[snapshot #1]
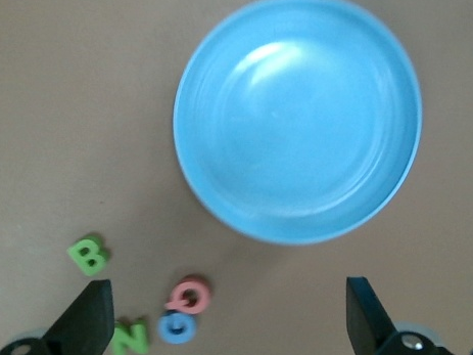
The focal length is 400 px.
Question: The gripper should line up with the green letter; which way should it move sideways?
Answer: Left

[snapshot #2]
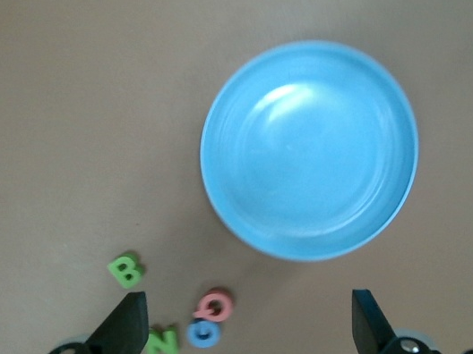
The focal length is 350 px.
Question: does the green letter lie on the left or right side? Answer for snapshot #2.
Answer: Left

